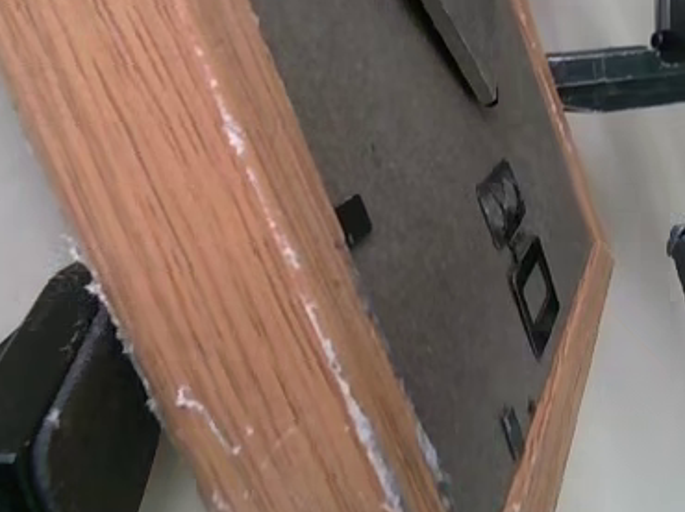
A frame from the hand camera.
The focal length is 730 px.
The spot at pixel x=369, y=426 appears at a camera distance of 6.9 cm.
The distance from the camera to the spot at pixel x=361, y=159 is 9.1 cm.
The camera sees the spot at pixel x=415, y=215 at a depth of 10.0 cm.
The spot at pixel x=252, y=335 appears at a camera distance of 7.0 cm.
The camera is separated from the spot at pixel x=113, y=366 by 7.7 cm.
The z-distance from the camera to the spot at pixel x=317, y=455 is 7.2 cm.
